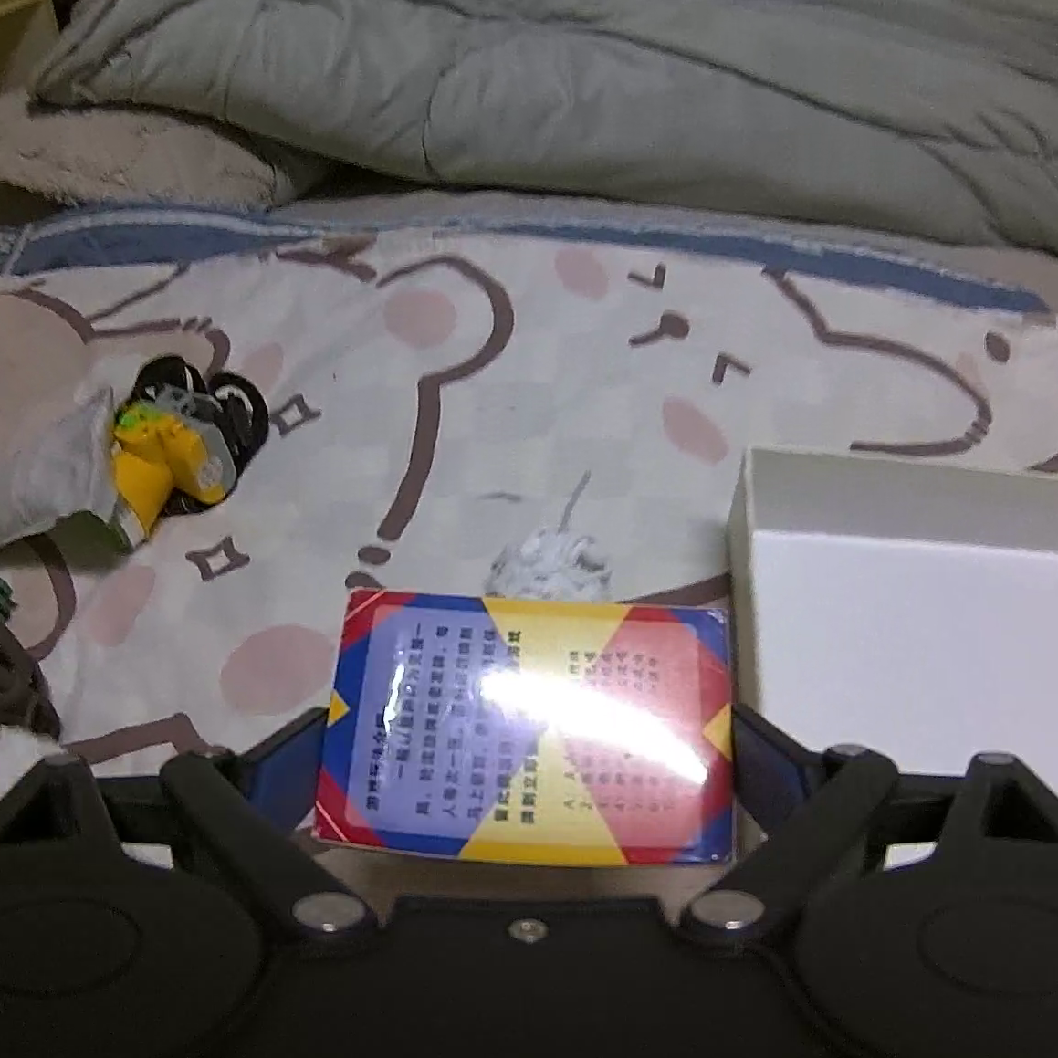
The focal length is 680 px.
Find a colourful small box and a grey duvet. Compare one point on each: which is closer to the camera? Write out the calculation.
Colourful small box: pixel (486, 728), depth ≈ 12.7 cm
Grey duvet: pixel (430, 47), depth ≈ 49.5 cm
Comparison: 12.7 < 49.5
Closer to the camera: colourful small box
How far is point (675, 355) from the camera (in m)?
0.37
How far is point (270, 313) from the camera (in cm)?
40.5
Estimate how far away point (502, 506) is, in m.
0.32
